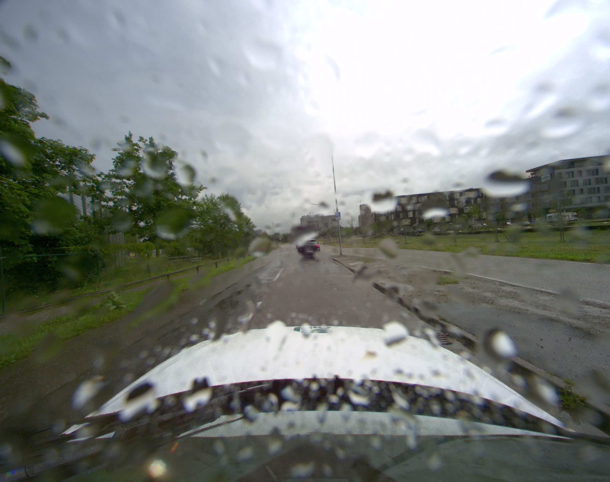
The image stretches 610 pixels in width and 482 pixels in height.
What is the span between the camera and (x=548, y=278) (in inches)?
210

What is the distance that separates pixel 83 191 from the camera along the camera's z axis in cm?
1231

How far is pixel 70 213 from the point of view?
10780 mm

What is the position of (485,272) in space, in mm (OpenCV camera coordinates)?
(5101, 945, 6603)

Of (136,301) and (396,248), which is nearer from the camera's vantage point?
(136,301)

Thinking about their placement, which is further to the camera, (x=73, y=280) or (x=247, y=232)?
(x=247, y=232)

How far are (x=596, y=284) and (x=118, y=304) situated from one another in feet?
34.9

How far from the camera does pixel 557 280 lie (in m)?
5.11

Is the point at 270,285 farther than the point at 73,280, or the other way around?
the point at 73,280

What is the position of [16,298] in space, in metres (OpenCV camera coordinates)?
(-11.20, 2.23, 8.74)

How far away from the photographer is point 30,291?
9.16 metres

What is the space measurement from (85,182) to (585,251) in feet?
72.2

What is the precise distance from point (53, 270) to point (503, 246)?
837 inches

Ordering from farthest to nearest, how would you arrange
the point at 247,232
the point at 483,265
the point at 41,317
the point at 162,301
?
1. the point at 247,232
2. the point at 483,265
3. the point at 162,301
4. the point at 41,317

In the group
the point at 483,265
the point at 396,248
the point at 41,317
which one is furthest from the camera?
the point at 396,248

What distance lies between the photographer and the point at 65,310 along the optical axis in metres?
6.04

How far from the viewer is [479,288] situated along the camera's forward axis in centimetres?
530

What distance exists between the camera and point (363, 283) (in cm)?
729

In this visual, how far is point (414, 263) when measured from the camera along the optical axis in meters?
10.1

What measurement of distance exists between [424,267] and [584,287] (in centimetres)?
442

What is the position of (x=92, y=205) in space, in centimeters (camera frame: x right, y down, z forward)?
(-1600, -250, 1688)

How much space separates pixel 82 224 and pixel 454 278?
52.3 ft

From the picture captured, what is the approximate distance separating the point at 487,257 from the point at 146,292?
1237 cm
